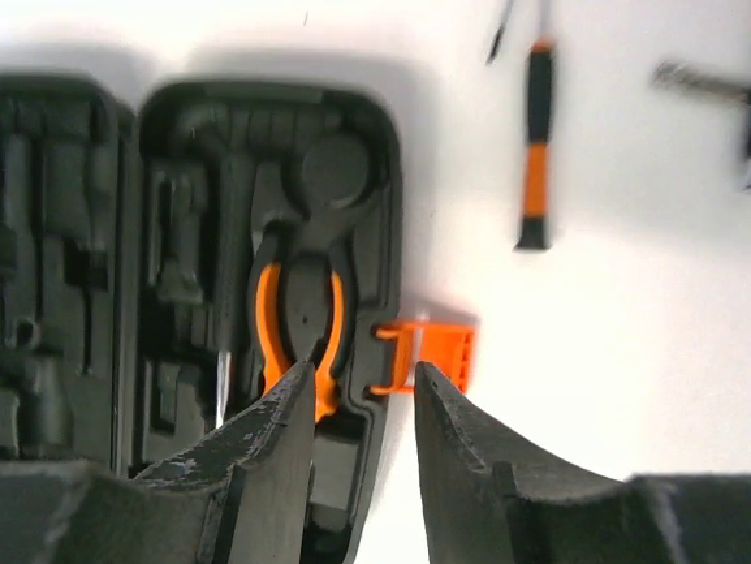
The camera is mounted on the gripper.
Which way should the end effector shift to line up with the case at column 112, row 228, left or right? left
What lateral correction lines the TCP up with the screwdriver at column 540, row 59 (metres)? 0.082 metres to the right
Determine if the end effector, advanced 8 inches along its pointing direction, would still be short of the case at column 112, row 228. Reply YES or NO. NO
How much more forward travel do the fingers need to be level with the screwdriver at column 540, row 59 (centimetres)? about 15.6 centimetres
